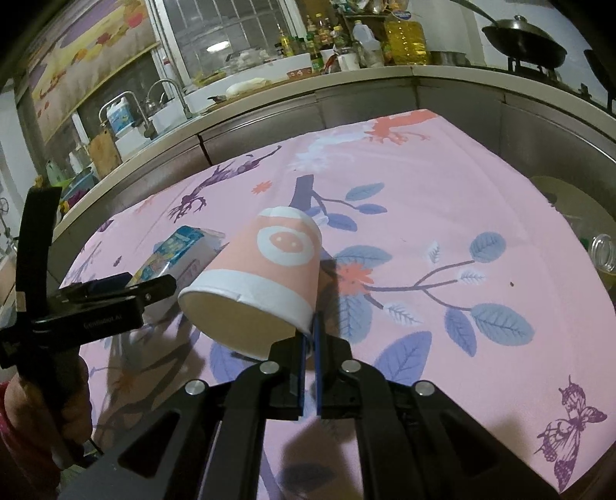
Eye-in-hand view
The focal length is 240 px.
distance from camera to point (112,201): 61.5 centimeters
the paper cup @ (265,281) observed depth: 10.8 centimeters
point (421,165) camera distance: 23.6 centimeters
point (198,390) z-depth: 6.4 centimeters
